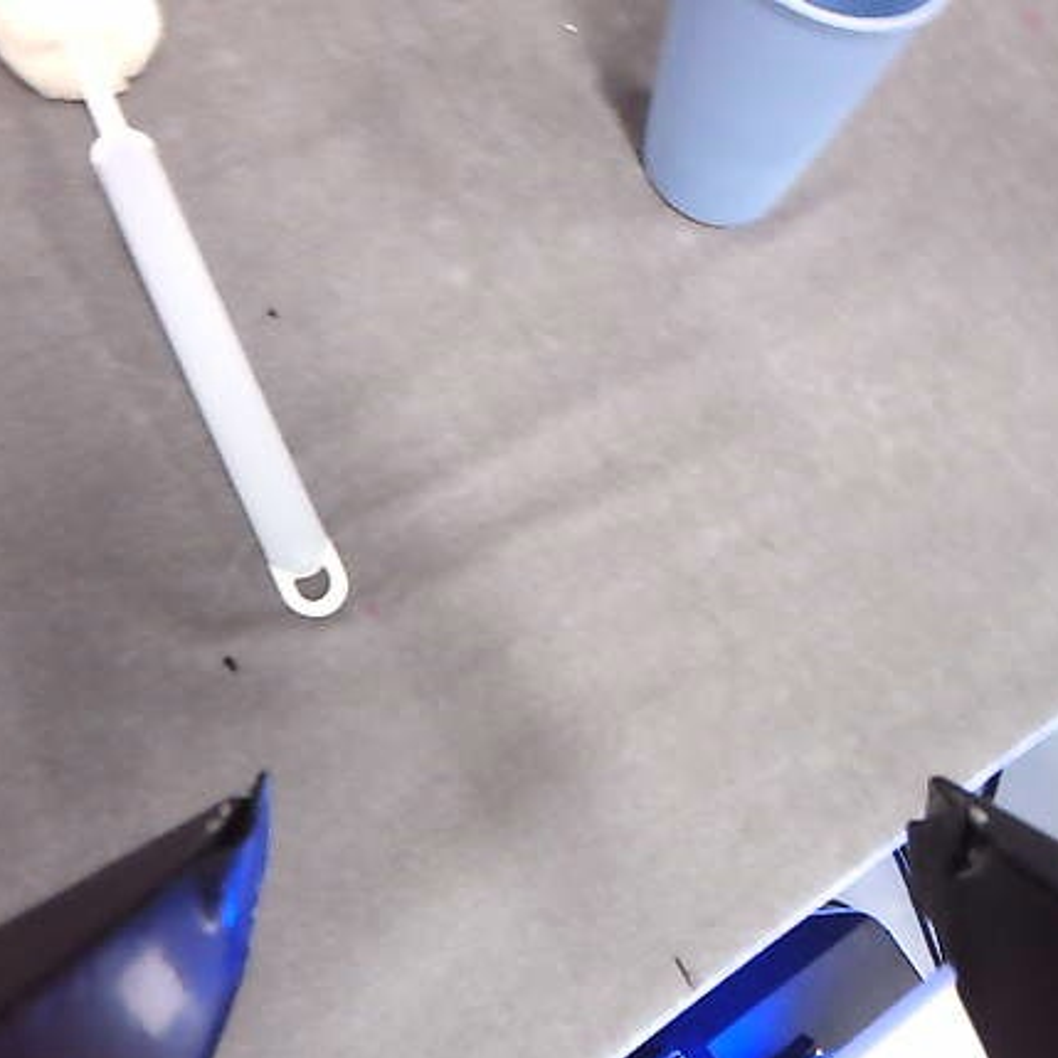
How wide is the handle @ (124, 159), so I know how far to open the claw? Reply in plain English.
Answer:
About 1.8 cm.
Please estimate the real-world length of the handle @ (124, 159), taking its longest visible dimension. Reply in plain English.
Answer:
About 17.8 cm, I think.
